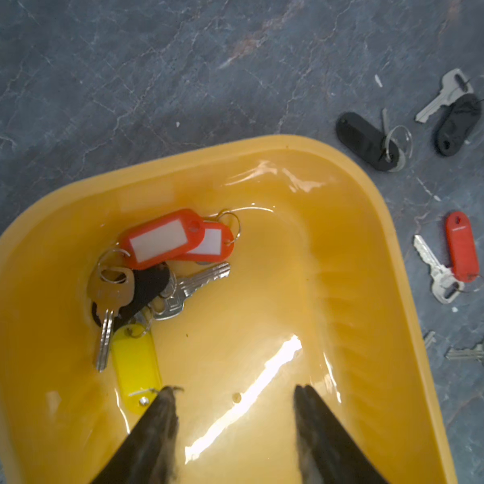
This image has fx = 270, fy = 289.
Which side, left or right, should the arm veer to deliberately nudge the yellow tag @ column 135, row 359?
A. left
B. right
A. left
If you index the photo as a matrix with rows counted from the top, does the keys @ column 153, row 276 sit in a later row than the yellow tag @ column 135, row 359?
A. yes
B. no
B. no
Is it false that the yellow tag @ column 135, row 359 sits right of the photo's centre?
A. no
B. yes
B. yes
